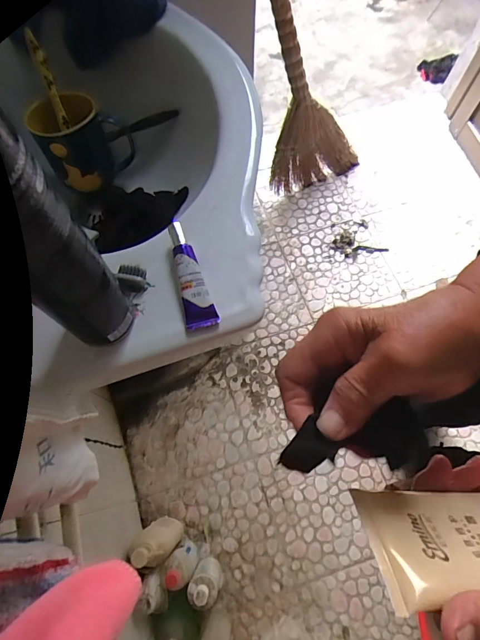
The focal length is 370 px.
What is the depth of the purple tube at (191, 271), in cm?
31.9
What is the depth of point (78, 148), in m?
0.44
